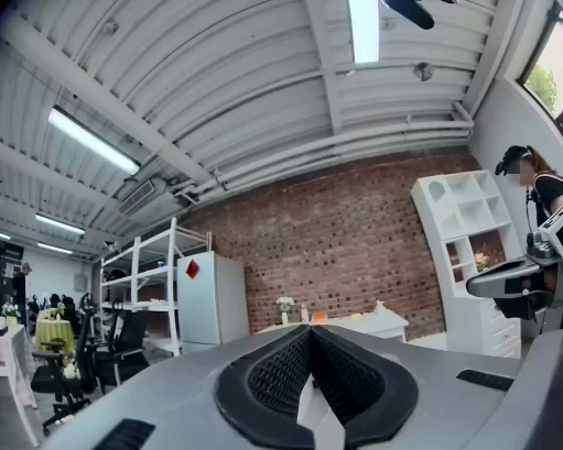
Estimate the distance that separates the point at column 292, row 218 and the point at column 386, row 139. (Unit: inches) Approximately 56.6 in.
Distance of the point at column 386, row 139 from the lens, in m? Approximately 1.575 m.
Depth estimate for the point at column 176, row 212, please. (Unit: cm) Approximately 261.0 cm.
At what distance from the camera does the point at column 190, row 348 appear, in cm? Approximately 126.4 cm.
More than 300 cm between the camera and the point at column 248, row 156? No.
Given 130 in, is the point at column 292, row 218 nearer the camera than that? Yes.
